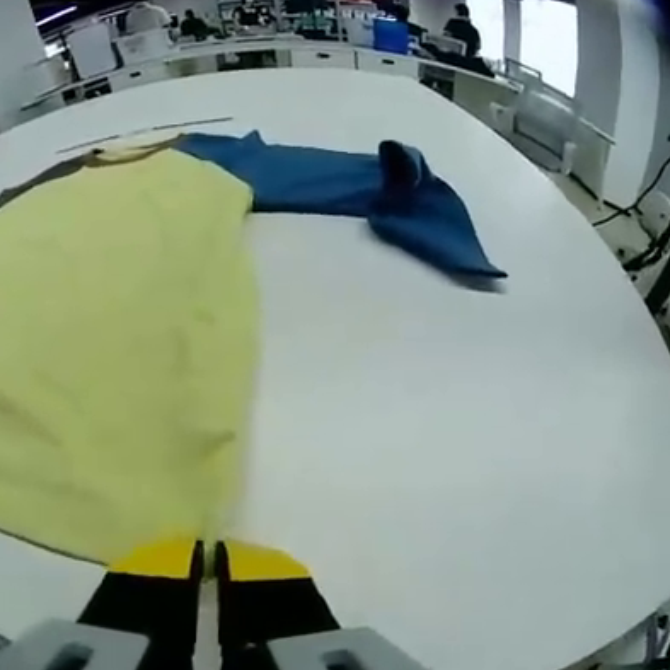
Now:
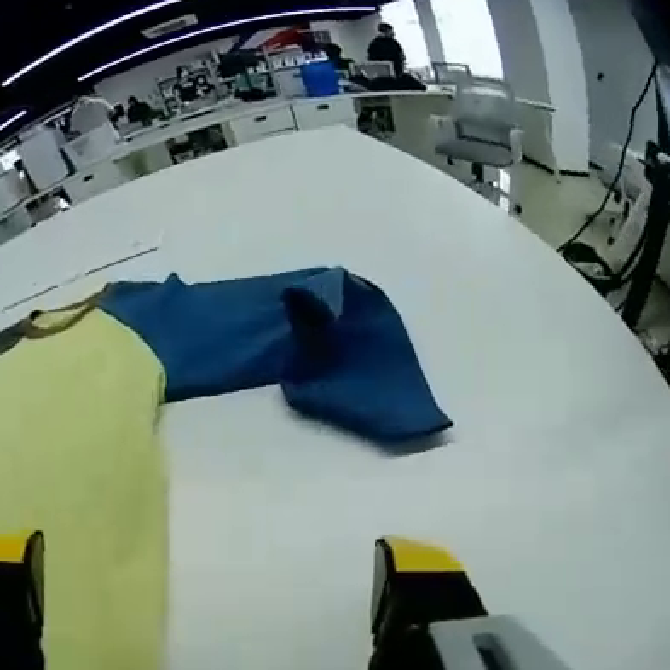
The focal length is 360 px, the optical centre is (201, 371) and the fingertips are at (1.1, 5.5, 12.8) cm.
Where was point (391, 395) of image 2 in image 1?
[457, 245]
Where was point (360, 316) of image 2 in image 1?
[431, 193]
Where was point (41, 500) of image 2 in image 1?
[104, 285]
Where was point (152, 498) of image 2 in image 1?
[241, 277]
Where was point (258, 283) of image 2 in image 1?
[338, 154]
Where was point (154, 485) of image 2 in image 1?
[243, 267]
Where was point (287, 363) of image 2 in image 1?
[373, 202]
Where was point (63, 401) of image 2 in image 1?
[136, 206]
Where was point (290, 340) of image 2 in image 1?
[377, 186]
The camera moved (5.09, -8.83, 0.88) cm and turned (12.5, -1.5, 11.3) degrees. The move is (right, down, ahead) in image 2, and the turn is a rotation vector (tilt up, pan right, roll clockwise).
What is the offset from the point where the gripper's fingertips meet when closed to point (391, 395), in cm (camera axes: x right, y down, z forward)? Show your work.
Match in image 1: (457, 245)
Lens distortion: too large to triangulate
Estimated depth ≈ 19.1 cm
Right of the camera ≈ 11.2 cm
Down from the camera ≈ 1.4 cm
From the fingertips = (right, down, depth) - fingertips = (11.2, 1.4, 19.1) - (1.1, 5.5, 12.8) = (10.1, -4.1, 6.3) cm
If I closed now, would that point be between the fingertips? no
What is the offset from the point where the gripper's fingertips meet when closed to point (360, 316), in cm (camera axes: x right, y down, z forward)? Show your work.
Match in image 1: (431, 193)
Lens distortion: too large to triangulate
Estimated depth ≈ 23.6 cm
Right of the camera ≈ 11.3 cm
Down from the camera ≈ -3.9 cm
From the fingertips = (right, down, depth) - fingertips = (11.3, -3.9, 23.6) - (1.1, 5.5, 12.8) = (10.2, -9.4, 10.8) cm
If I closed now, would that point be between the fingertips? no
